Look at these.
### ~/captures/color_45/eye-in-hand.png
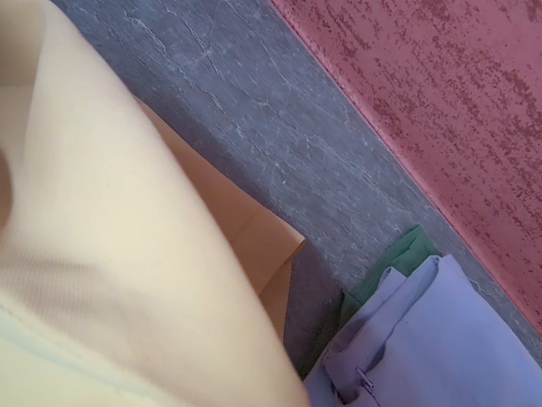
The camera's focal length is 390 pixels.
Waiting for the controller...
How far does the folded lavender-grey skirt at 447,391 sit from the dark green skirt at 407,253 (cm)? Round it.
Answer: 12 centimetres.
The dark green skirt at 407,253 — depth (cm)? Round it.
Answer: 36 centimetres.
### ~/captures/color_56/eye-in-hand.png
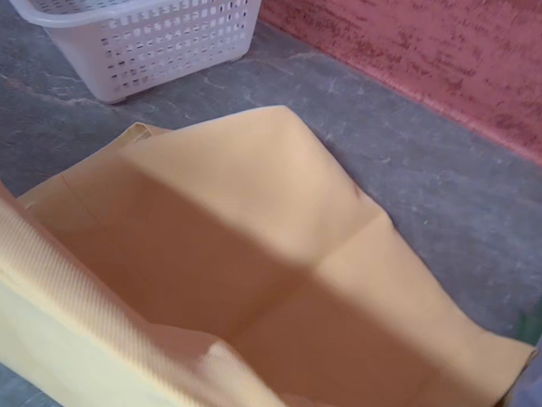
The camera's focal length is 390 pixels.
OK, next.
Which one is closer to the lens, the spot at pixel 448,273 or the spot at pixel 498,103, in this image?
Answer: The spot at pixel 448,273.
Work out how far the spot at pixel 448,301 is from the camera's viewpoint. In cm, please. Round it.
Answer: 29 centimetres.
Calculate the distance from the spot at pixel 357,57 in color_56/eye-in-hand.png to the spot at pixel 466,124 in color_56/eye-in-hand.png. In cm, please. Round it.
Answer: 17 centimetres.
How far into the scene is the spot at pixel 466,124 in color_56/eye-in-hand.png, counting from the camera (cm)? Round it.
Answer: 47 centimetres.
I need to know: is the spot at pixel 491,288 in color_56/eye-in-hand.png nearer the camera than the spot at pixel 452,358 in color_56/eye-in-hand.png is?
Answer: No.
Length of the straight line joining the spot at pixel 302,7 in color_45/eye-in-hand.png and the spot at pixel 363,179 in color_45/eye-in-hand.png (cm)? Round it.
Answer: 21 centimetres.
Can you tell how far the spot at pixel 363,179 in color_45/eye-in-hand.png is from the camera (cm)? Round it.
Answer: 42 centimetres.
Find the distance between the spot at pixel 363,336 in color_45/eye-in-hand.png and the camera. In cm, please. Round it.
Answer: 26 centimetres.
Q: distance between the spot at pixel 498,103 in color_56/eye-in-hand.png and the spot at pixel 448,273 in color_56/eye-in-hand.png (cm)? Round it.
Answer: 22 centimetres.
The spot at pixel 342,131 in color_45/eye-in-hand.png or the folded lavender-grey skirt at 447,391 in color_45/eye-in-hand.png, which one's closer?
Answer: The folded lavender-grey skirt at 447,391 in color_45/eye-in-hand.png.
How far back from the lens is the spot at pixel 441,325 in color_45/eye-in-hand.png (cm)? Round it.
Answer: 30 centimetres.
